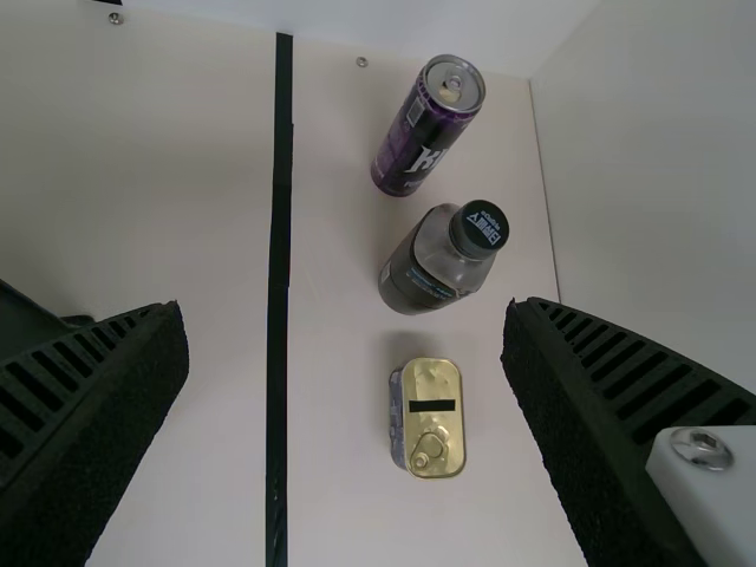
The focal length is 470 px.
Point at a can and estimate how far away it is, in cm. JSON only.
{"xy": [419, 137], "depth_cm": 39.8}
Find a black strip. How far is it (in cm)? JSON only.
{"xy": [280, 236], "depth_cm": 45.2}
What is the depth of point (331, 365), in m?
0.432
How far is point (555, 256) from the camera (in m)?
0.539
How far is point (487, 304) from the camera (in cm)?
49.7
